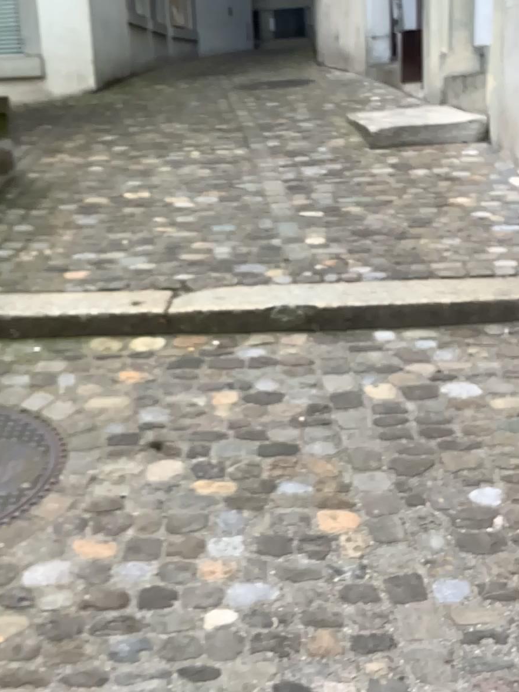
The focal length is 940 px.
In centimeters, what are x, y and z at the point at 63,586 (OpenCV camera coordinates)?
(-43, 52, 206)

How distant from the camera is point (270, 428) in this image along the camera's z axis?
8.63 feet

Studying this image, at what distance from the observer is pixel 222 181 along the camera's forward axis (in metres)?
4.77

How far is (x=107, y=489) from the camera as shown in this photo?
2.38 metres

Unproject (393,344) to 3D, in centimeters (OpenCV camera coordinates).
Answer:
(44, 0, 309)

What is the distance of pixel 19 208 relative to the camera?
174 inches

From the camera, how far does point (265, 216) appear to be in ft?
13.8

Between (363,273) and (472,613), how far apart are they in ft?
5.74

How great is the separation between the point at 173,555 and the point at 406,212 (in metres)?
2.49

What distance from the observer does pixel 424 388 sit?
2818 millimetres

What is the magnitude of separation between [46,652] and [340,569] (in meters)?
0.66

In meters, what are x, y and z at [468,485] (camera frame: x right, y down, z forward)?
(0.53, 0.35, 2.36)

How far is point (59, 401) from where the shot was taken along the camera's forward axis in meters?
2.80

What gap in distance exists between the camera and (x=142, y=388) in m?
2.85

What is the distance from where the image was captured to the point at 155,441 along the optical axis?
2581 mm
